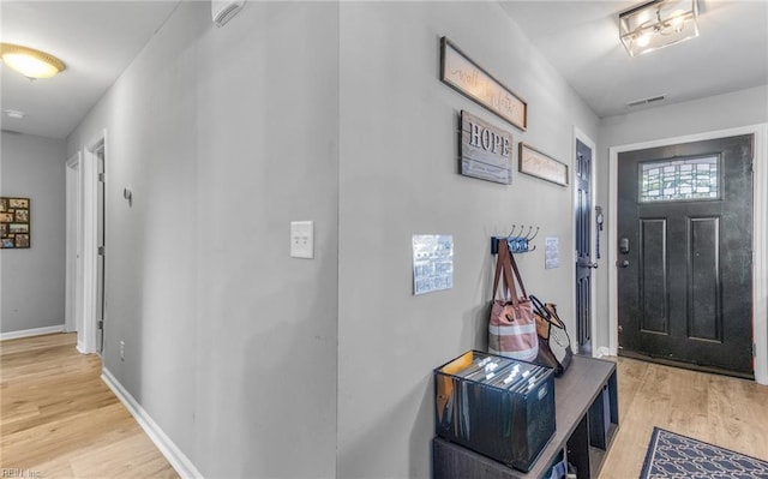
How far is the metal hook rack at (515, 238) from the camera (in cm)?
196.0
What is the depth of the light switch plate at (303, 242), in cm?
116.3
